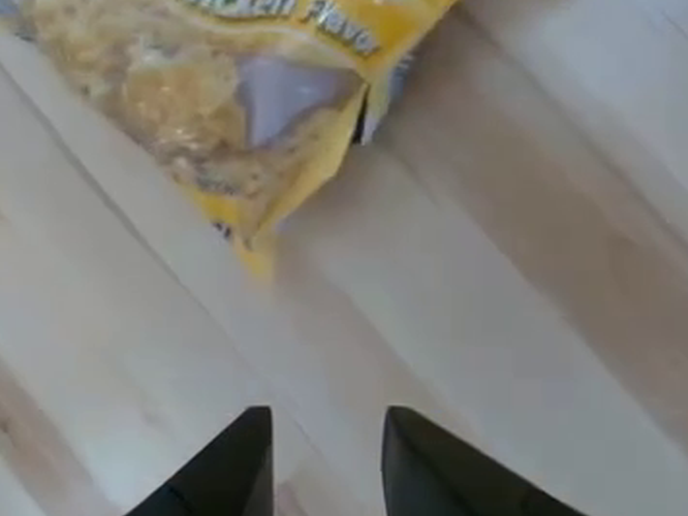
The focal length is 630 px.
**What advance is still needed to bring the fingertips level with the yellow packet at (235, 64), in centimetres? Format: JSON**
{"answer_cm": 7}

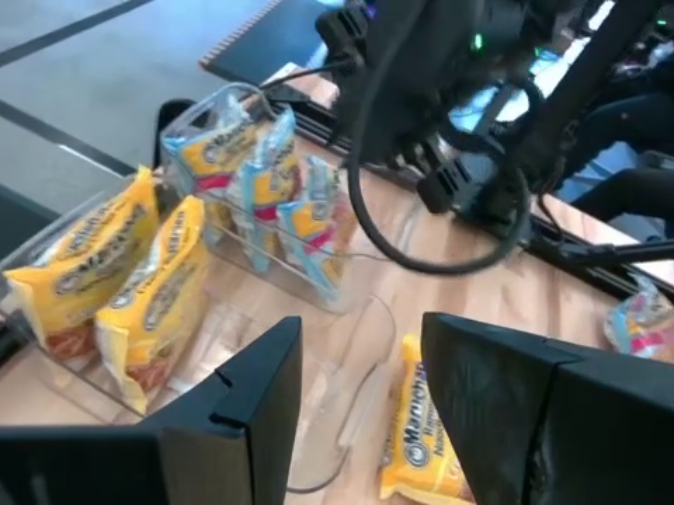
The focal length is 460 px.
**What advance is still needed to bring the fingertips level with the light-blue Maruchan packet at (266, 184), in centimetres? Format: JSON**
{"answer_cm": 35}

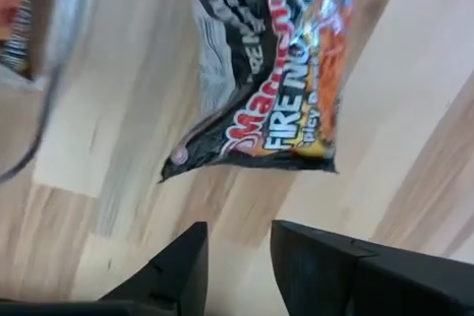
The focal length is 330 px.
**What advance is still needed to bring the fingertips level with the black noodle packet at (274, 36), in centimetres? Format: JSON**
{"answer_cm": 6}

